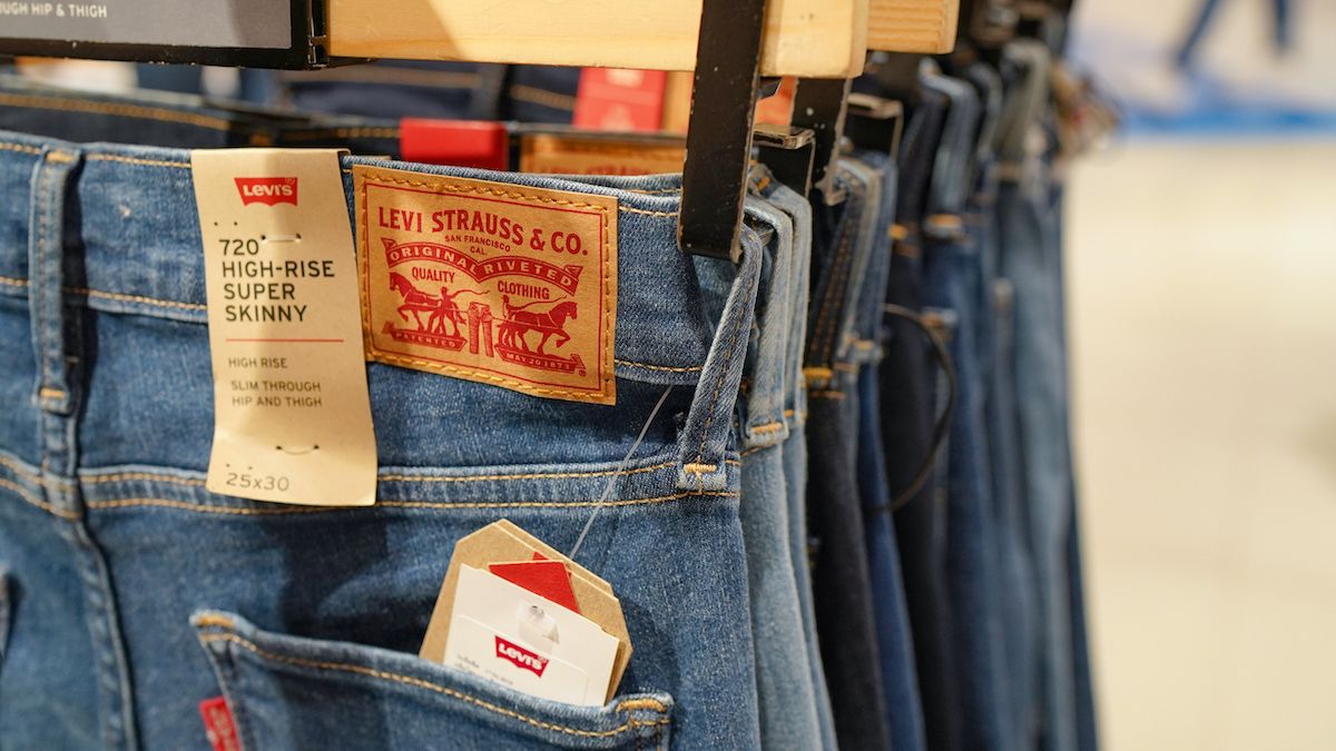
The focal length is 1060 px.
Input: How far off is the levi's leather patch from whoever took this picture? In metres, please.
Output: around 0.288 m
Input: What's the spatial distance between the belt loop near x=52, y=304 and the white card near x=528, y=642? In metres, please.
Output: around 0.182 m
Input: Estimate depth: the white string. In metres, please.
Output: around 0.289 m
